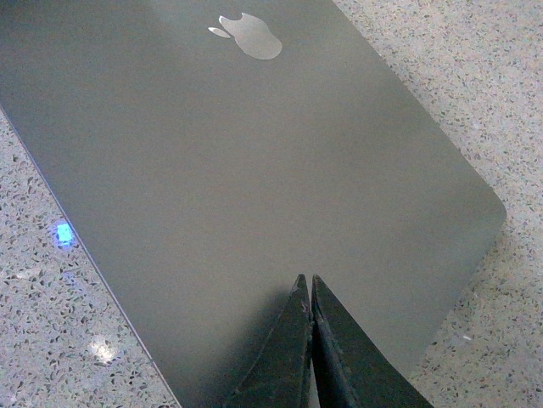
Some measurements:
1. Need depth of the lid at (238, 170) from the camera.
Somewhere near 4.6 inches.
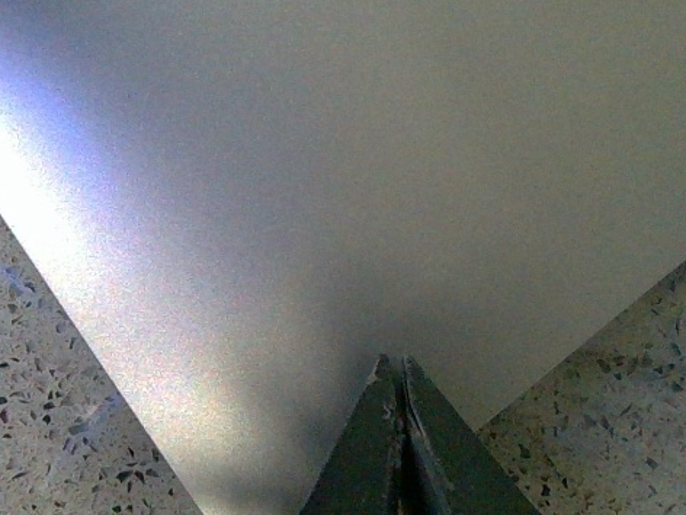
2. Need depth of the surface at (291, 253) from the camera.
Somewhere near 4.4 inches.
